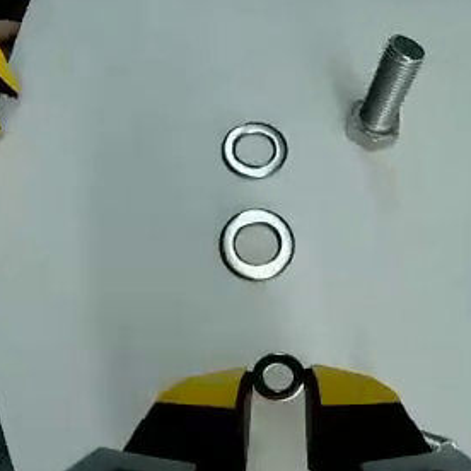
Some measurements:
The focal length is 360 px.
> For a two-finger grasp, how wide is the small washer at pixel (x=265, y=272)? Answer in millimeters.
35mm.
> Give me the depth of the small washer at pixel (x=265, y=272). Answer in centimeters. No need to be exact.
17cm.
